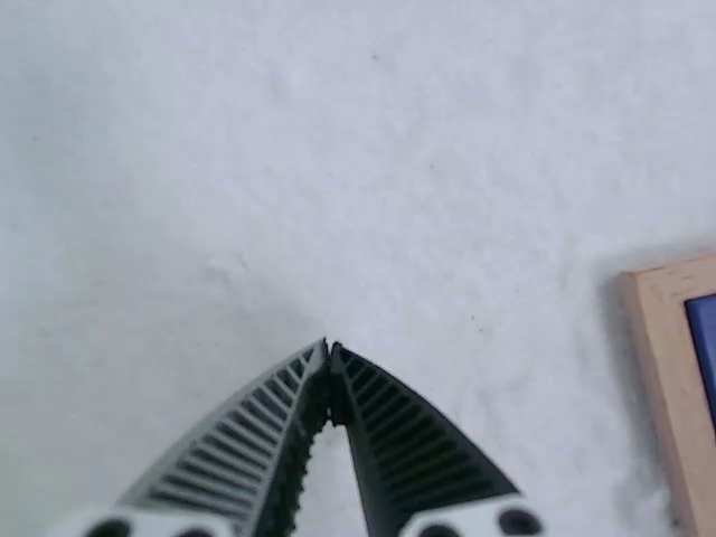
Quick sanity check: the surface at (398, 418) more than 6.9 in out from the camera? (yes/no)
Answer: No.
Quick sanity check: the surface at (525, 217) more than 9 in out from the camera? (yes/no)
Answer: No.
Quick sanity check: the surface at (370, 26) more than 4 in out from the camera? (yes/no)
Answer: Yes.
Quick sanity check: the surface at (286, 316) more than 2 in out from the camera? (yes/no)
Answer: Yes.
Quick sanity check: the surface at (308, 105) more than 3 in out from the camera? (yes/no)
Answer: Yes.
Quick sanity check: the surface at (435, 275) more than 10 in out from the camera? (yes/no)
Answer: No.
